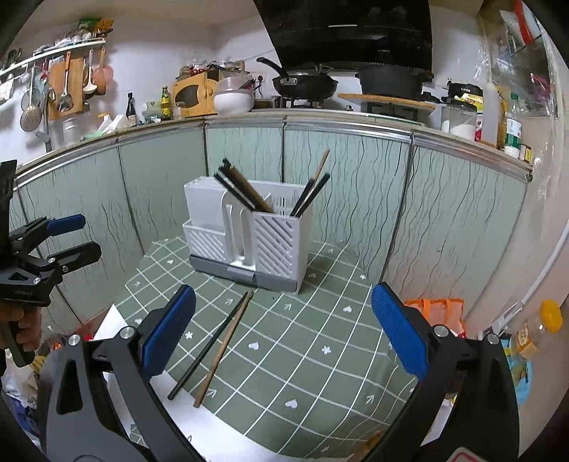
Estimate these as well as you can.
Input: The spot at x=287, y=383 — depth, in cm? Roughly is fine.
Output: roughly 24 centimeters
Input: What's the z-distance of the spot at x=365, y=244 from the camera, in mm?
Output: roughly 751 millimeters
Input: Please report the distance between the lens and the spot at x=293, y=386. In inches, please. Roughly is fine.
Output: roughly 9 inches
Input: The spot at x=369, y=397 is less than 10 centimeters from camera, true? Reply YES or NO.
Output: NO
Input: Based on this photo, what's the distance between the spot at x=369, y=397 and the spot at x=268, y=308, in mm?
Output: roughly 229 millimeters
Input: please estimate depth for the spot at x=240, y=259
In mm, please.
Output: roughly 404 millimeters
